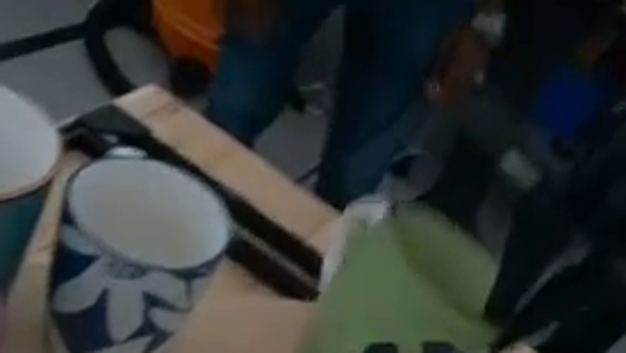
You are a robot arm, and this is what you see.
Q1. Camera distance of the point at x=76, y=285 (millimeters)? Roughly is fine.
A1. 363 mm

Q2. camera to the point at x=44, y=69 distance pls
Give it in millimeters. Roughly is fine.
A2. 2410 mm

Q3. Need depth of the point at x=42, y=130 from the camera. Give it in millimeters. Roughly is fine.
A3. 369 mm

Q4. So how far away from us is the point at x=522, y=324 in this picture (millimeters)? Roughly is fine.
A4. 372 mm

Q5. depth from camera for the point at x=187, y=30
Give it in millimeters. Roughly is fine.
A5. 2651 mm

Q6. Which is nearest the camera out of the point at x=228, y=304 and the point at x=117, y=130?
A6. The point at x=228, y=304

